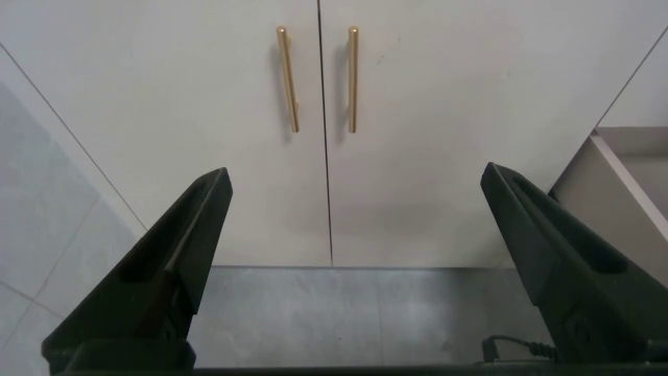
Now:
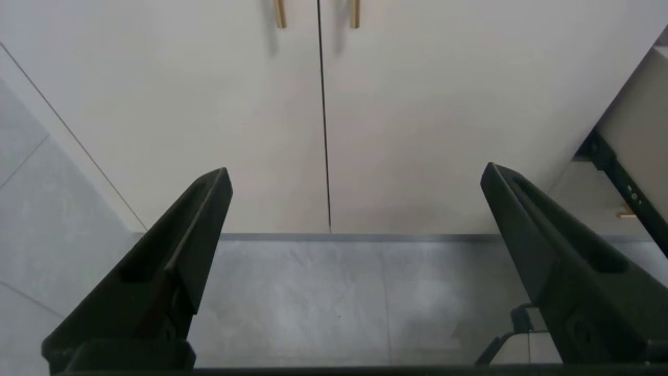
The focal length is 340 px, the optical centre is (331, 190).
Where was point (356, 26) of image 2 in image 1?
[355, 131]
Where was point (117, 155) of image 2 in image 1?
[155, 209]
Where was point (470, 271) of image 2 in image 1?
[454, 297]
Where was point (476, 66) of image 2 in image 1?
[451, 154]
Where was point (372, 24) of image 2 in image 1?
[368, 128]
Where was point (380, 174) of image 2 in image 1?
[375, 225]
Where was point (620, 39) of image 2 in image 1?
[563, 138]
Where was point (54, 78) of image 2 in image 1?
[112, 159]
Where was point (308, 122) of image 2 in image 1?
[316, 190]
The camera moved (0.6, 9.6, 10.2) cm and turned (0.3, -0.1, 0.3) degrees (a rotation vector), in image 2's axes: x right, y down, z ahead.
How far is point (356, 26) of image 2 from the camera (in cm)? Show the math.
Same point in image 1: (355, 131)
Lens distortion: small
Without the rotation = (355, 131) rotated by (-0.3, 0.1, -0.3) degrees = (355, 133)
Disparity in y = 133 - 26 = 107 px
Pixels from centre = 133 - 190 = -57 px
Depth = (focal length · move down - pixels from centre · move ahead) / disparity = (340 · 9.6 - (-57) · 10.2) / 107 = (3264 - (-581.4)) / 107 = 3845.4 / 107 = 35.9 cm
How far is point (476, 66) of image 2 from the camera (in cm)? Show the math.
Same point in image 1: (451, 154)
Lens distortion: small
Without the rotation = (451, 154) rotated by (-0.3, 0.1, -0.3) degrees = (451, 155)
Disparity in y = 155 - 66 = 89 px
Pixels from centre = 155 - 190 = -35 px
Depth = (focal length · move down - pixels from centre · move ahead) / disparity = (340 · 9.6 - (-35) · 10.2) / 89 = (3264 - (-357)) / 89 = 3621 / 89 = 40.7 cm
